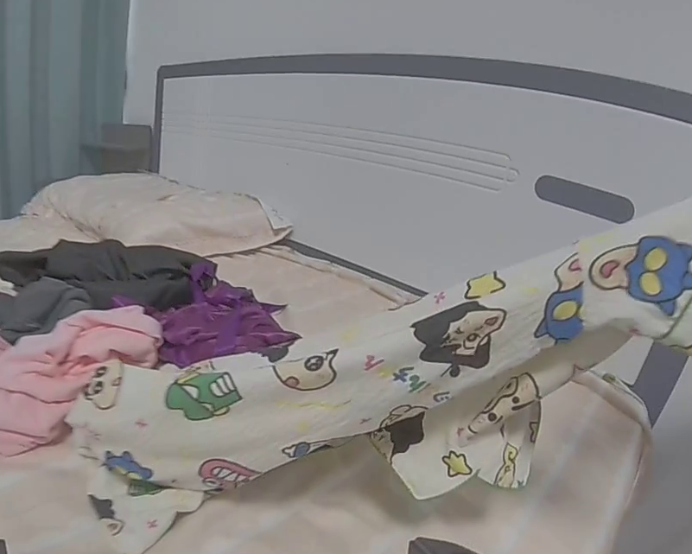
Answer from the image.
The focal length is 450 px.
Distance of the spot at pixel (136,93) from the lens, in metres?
1.495 metres
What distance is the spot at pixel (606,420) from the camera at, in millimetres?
629 millimetres
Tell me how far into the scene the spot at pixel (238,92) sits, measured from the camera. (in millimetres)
1135 millimetres
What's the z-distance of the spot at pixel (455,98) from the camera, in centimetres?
81.4 centimetres
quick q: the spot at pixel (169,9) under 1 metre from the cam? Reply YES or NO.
NO
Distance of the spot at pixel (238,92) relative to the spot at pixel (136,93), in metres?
0.630 metres
